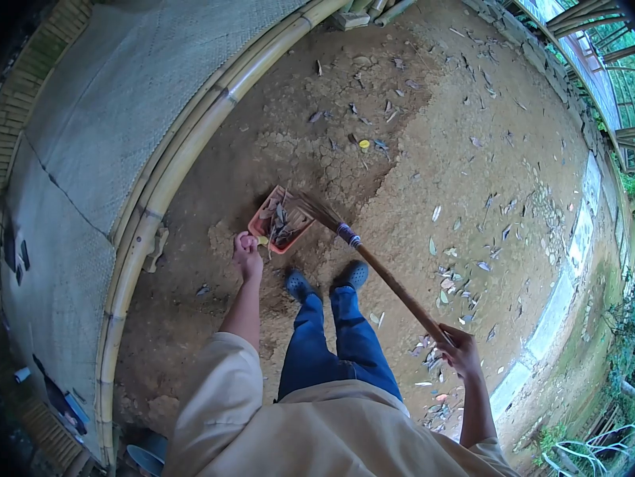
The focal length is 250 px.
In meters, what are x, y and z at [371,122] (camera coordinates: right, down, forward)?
(0.309, -0.688, 1.305)

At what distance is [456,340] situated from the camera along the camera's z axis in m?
0.421

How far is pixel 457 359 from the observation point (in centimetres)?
37.5

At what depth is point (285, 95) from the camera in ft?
4.146

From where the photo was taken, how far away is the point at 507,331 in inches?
58.41

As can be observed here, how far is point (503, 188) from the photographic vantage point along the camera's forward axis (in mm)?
1390

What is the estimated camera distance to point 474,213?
1382 millimetres

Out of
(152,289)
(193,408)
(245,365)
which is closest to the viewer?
(193,408)

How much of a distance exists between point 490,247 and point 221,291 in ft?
5.811

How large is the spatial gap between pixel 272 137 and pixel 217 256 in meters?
0.716

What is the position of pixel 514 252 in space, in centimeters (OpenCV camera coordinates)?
(148.9, 9.2, 141.2)

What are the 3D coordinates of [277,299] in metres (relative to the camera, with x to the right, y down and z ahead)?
(-0.222, 0.339, 1.324)

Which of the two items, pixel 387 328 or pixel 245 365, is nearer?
pixel 245 365

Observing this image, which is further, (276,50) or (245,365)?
(276,50)

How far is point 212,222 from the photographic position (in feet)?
4.129

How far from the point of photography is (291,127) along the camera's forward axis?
49.99 inches

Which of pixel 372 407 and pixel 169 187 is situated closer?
pixel 372 407

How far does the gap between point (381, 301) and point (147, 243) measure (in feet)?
3.990

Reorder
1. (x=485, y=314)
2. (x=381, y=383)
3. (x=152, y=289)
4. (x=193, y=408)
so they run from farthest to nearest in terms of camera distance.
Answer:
(x=485, y=314), (x=152, y=289), (x=381, y=383), (x=193, y=408)

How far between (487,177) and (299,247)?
4.452 feet

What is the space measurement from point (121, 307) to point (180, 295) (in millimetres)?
598

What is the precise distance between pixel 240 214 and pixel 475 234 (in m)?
1.467

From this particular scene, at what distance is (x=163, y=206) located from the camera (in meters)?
0.664
